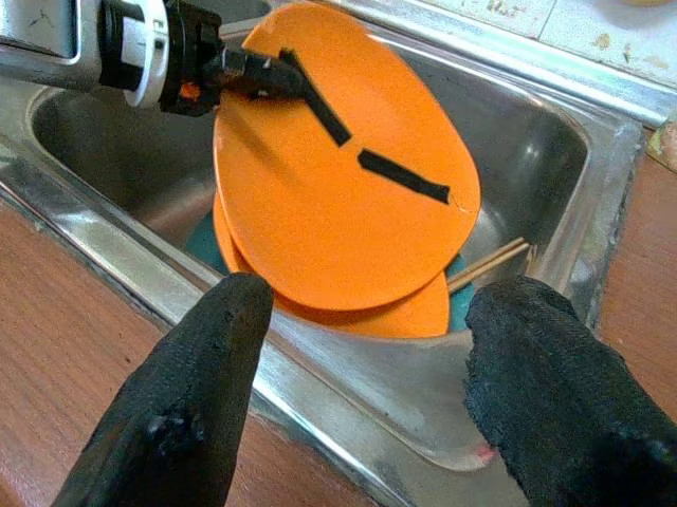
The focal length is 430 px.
The distance from the camera to the steel sink at [549, 170] is 38 centimetres.
Measured from the camera, the round orange plastic plate at [344, 174] is 34 centimetres away.
The distance from the camera to the point at [437, 412] is 15 centimetres.
The straight-line distance between the point at [368, 64] and the point at [437, 412] is 32 centimetres.
The point at [511, 372] lies at roughly 8 centimetres from the camera.
From the look of it, the point at [310, 418] is 14 centimetres from the camera.
The range from the camera to the point at [336, 87] is 36 centimetres.
Between the point at [291, 83] and the point at [368, 64], the greater distance from the camera belongs to the point at [368, 64].
